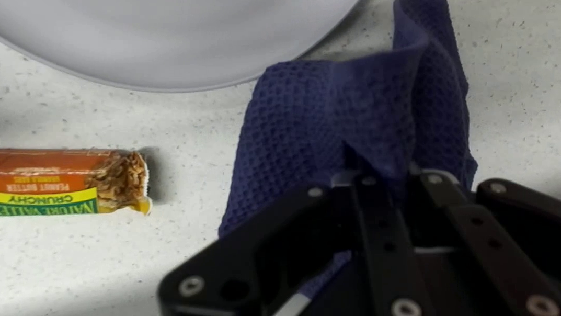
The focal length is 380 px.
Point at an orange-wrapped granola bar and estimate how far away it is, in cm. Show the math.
Pixel: (59, 182)
Opposite edges: (61, 149), (61, 214)
Size in the image = 214 - 149 = 65 px
Actual size ~ 4.2 cm
Depth = focal length * actual size / size in the image = 380 * 4.2 / 65 = 24.6 cm
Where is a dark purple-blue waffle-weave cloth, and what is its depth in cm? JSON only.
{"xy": [349, 112], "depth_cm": 12.9}
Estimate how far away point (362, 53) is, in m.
0.27
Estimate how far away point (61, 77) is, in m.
0.24
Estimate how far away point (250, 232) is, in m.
0.10
